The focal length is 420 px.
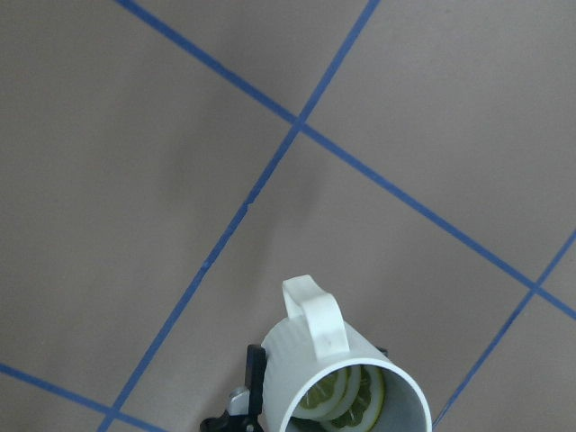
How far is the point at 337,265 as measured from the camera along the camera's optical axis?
0.503m

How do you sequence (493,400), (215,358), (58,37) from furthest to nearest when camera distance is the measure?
(493,400), (215,358), (58,37)

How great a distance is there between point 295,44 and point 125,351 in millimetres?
388

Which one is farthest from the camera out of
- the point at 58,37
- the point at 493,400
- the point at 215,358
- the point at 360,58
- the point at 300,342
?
the point at 493,400

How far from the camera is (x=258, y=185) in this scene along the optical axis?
18.24 inches

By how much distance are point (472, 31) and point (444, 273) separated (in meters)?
0.285

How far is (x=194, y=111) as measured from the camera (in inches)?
17.05

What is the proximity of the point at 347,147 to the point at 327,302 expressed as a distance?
0.789 ft

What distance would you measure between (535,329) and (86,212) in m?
0.593

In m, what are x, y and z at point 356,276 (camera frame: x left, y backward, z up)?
(-0.083, -0.511, -0.071)

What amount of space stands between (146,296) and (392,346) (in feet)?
1.027

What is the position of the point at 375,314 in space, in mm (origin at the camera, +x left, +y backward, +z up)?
(-110, -528, -121)

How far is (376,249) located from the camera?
50.7 centimetres

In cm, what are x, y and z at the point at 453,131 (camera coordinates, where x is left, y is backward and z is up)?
(-19.2, -48.9, 10.1)

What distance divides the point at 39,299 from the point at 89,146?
6.88 inches

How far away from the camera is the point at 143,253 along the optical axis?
1.500 feet

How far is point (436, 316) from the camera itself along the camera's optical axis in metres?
0.544

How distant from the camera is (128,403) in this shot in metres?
0.494

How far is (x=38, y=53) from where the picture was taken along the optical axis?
15.58 inches

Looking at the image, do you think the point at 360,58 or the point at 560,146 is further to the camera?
the point at 560,146

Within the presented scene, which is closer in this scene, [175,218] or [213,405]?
[175,218]

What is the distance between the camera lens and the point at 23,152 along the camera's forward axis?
413 mm
